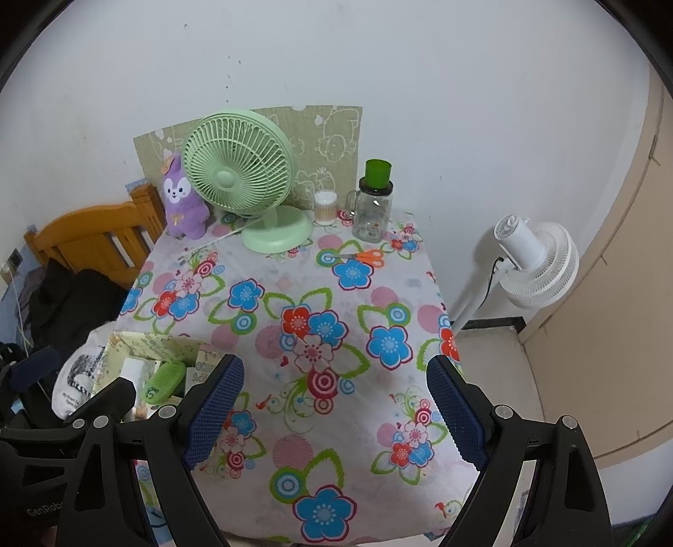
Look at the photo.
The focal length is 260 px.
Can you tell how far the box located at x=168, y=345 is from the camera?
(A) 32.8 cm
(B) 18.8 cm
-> A
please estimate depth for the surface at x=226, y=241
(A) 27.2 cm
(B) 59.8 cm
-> B
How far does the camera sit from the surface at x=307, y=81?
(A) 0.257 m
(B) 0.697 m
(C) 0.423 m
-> C
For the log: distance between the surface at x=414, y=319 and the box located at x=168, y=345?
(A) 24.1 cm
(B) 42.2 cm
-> B
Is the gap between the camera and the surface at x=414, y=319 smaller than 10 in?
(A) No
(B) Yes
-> A
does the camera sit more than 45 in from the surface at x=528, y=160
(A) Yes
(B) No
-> B
